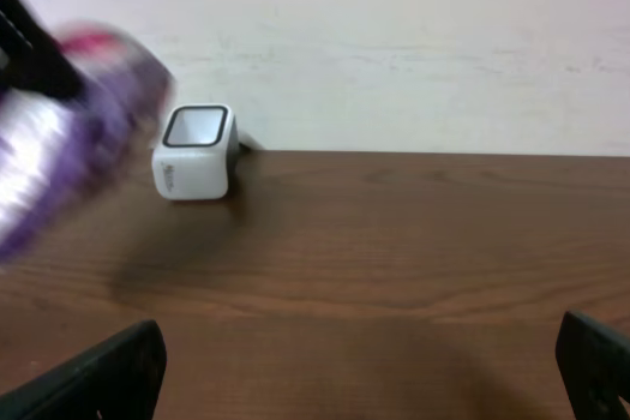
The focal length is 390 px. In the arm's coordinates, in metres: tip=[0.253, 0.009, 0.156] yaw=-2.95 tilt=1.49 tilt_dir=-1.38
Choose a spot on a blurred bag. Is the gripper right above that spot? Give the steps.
Blurred bag: at (58, 130)
Where the gripper would land: below the image
Gap right in the image ≈ -0.175 m
Gap up in the image ≈ 0.156 m
Image right, in the arm's axes = (cos(yaw), sin(yaw)) = (cos(-2.95), sin(-2.95)) = (-0.982, -0.190)
Image up, in the arm's axes = (-sin(yaw), cos(yaw)) = (0.190, -0.982)
Move = gap right × image right + gap up × image up = -0.175 × (-0.982, -0.190) + 0.156 × (0.190, -0.982) = (0.201, -0.120) m
Goal = tip + move = (0.253, 0.009) + (0.201, -0.120) = (0.454, -0.111) m
Distance to move = √(0.201² + (-0.120)²) = 0.234 m
Lined up (within 0.02 m)? 0.234 ≥ 0.02, so no
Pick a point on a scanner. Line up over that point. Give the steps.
Scanner: at (192, 154)
Where the gripper would land: below the image
Gap right in the image ≈ -0.191 m
Gap up in the image ≈ 0.362 m
Image right, in the arm's axes = (cos(yaw), sin(yaw)) = (cos(-2.95), sin(-2.95)) = (-0.982, -0.190)
Image up, in the arm's axes = (-sin(yaw), cos(yaw)) = (0.190, -0.982)
Move = gap right × image right + gap up × image up = -0.191 × (-0.982, -0.190) + 0.362 × (0.190, -0.982) = (0.256, -0.319) m
Goal = tip + move = (0.253, 0.009) + (0.256, -0.319) = (0.509, -0.310) m
Distance to move = √(0.256² + (-0.319)²) = 0.409 m
Already lined up (within 0.02 m)? 0.409 ≥ 0.02, so no
